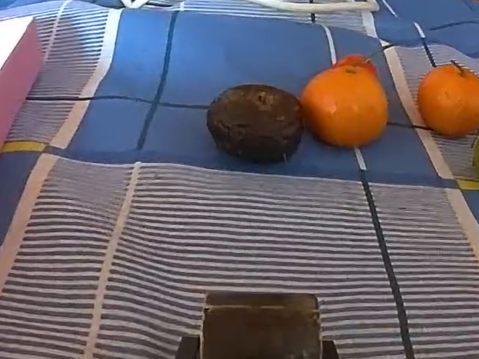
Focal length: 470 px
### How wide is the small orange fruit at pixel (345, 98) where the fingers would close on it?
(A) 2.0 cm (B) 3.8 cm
B

